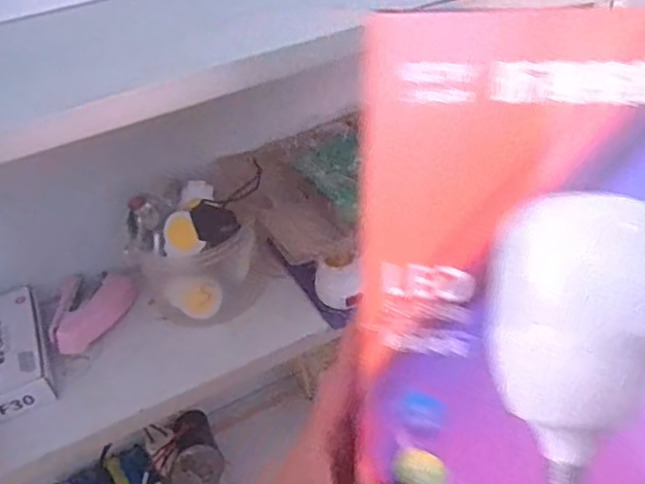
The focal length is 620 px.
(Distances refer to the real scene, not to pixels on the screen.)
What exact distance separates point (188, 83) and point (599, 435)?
0.312 meters

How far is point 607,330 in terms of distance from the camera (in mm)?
218

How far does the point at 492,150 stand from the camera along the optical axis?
21.5cm

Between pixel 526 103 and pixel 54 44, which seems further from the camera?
pixel 54 44

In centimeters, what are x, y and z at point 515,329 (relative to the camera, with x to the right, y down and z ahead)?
(7.1, 3.2, 22.4)

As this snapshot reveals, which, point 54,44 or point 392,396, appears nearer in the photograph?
point 392,396

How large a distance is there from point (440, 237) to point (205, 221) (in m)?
0.354

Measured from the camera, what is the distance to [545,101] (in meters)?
0.206

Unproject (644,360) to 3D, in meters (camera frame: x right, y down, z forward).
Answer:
(0.117, 0.043, 0.218)

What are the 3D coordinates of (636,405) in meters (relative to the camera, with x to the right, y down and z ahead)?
(0.116, 0.060, 0.222)

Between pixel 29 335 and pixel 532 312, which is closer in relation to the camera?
pixel 532 312

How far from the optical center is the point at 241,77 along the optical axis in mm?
416

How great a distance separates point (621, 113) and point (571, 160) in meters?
0.022

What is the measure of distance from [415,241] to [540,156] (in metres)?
0.054

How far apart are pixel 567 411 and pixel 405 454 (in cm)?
6.4

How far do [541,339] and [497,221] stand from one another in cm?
4.7

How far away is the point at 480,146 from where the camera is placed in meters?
0.216

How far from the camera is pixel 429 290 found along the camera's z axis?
0.230m

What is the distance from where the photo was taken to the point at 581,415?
0.226 m

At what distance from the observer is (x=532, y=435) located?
0.758 ft

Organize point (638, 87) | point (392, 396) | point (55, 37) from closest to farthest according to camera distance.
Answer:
point (638, 87) < point (392, 396) < point (55, 37)

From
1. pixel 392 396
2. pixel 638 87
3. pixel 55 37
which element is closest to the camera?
pixel 638 87

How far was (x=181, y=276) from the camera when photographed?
0.568 m
